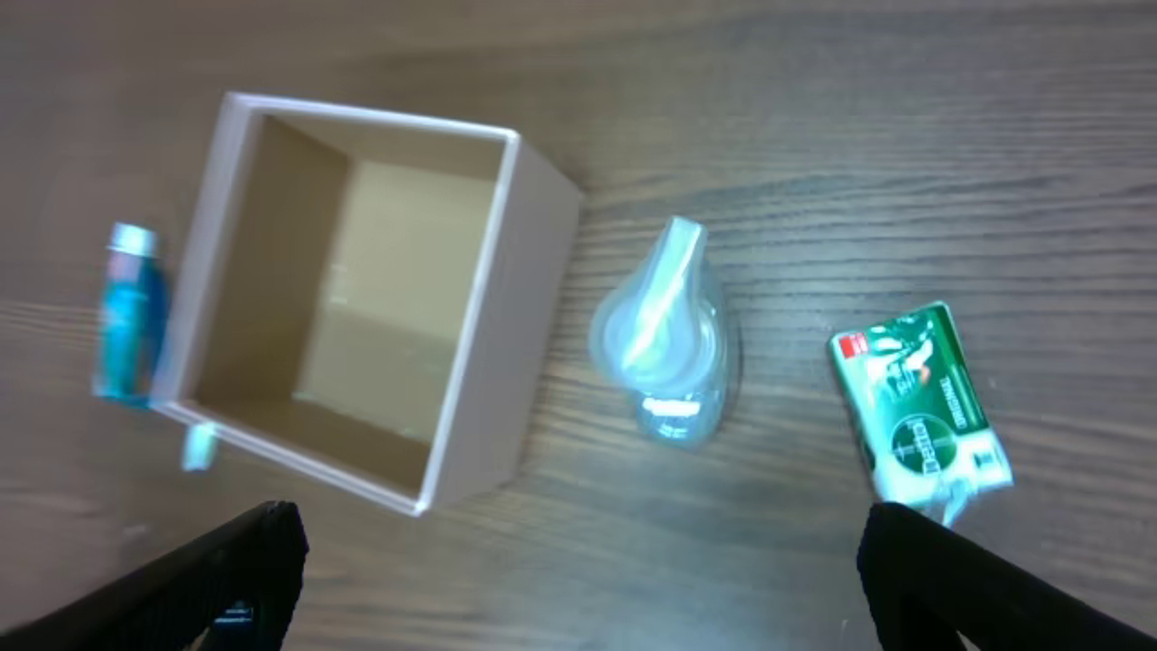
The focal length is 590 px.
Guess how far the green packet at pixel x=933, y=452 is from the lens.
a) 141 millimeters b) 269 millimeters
b)
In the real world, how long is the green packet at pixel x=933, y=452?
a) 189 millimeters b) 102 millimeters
b)
